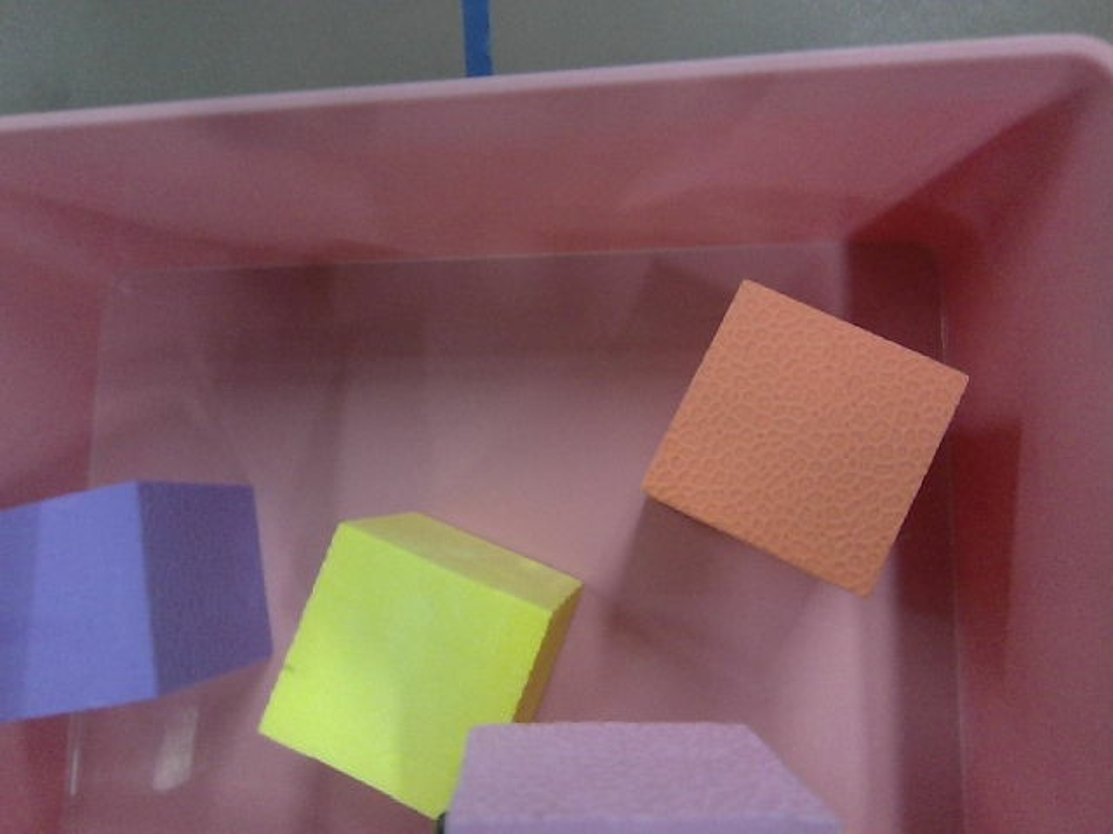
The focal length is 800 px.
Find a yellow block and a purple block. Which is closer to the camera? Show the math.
Yellow block: pixel (430, 633), depth ≈ 20.4 cm
Purple block: pixel (133, 600), depth ≈ 22.5 cm
Depths: 20.4 < 22.5
Closer: yellow block
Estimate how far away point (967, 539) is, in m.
0.241
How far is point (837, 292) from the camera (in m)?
0.264
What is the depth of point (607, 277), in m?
0.276
